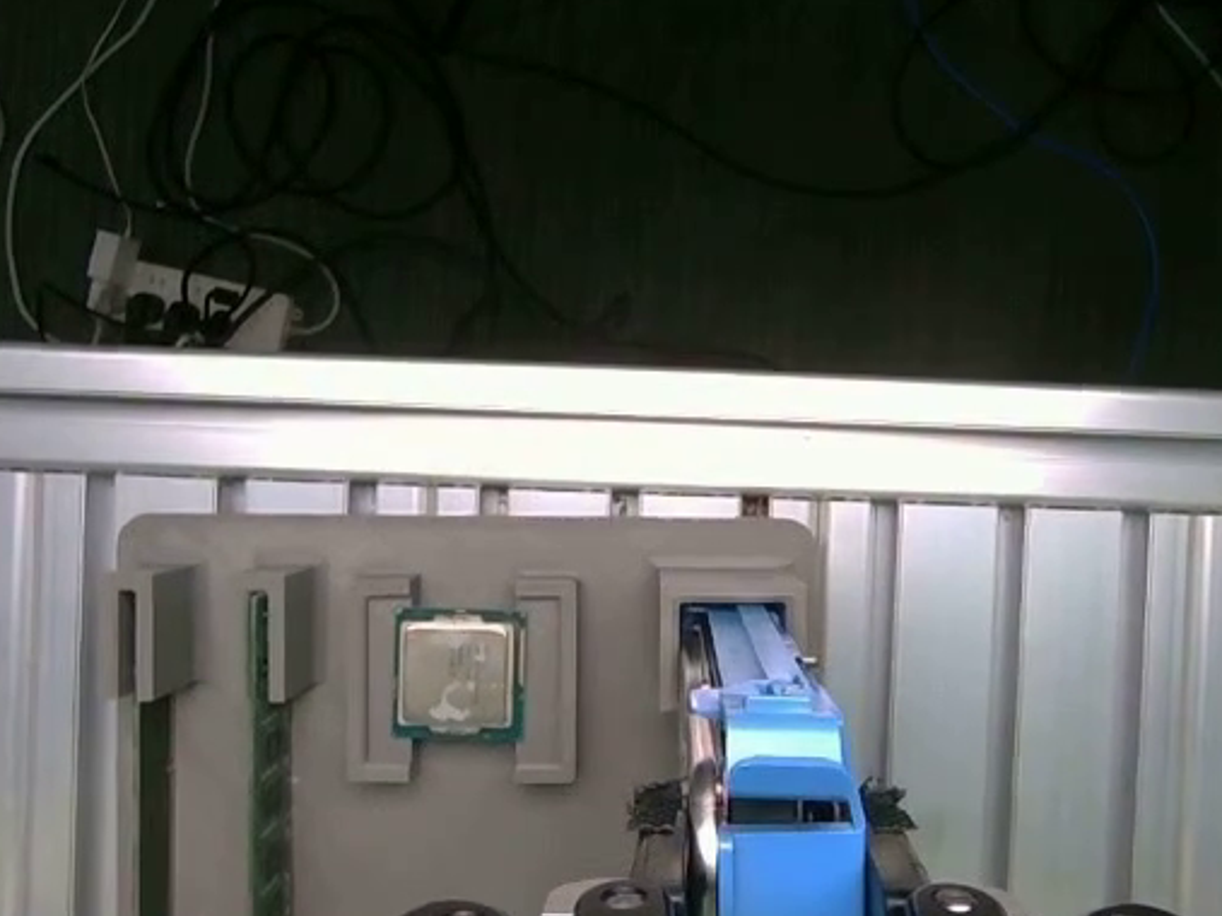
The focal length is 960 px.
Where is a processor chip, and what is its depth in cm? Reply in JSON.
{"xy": [459, 654], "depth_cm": 27.1}
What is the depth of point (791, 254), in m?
1.124
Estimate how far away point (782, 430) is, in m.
0.294
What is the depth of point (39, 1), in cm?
111.1
